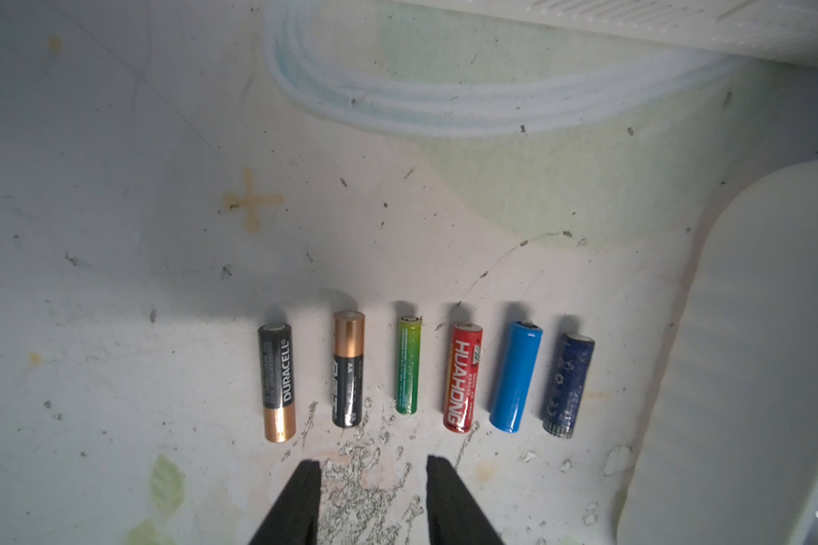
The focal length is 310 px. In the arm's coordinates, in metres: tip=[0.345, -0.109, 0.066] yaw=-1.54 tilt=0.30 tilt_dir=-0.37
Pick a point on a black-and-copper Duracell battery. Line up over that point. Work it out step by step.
Black-and-copper Duracell battery: pixel (347, 320)
Where the gripper would land: (362, 385)
Gap right in the image ~ -0.006 m
Gap up in the image ~ 0.028 m
Image right, in the arm's axes = (cos(yaw), sin(yaw)) = (cos(-1.54), sin(-1.54)) = (0.031, -1.000)
Image up, in the arm's axes = (-sin(yaw), cos(yaw)) = (1.000, 0.031)
Move = gap right * image right + gap up * image up = -0.006 * (0.031, -1.000) + 0.028 * (1.000, 0.031) = (0.028, 0.007) m
Target = tip + move = (0.345, -0.109) + (0.028, 0.007) = (0.373, -0.102) m
Length of the move = sqrt(0.028**2 + 0.007**2) = 0.029 m
Already lined up (within 0.02 m)? 0.029 >= 0.02, so no
